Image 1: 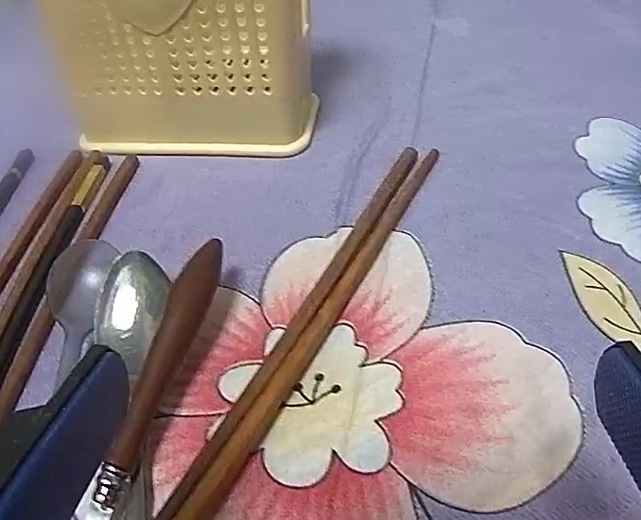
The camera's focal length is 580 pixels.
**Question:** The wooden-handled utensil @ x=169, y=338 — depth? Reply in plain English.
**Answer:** Depth: 0.188 metres.

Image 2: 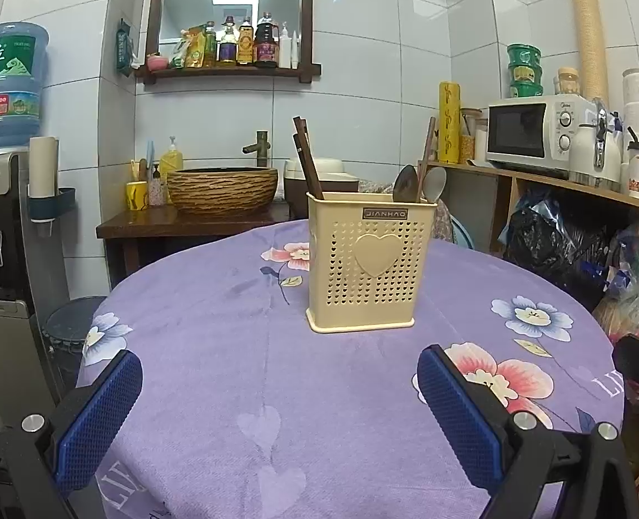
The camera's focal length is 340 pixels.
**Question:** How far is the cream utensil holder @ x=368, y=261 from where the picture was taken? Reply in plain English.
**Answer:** 0.373 metres or so.

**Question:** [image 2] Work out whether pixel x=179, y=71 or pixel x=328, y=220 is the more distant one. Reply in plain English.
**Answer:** Pixel x=179, y=71 is the farther one.

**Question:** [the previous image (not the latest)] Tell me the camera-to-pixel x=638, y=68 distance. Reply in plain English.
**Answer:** Maybe 0.338 metres.

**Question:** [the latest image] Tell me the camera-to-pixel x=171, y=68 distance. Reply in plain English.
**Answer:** 1.092 metres.

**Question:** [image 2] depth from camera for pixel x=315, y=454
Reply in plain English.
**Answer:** About 0.219 metres from the camera.

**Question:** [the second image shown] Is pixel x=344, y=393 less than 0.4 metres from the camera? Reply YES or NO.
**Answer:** YES

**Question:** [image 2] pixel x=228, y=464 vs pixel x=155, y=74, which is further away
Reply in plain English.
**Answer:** Probably pixel x=155, y=74.

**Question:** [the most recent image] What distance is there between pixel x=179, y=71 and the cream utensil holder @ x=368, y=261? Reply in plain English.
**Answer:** It's about 1.195 metres.

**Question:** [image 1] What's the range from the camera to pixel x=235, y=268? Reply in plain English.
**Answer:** The camera is 0.236 metres from pixel x=235, y=268.

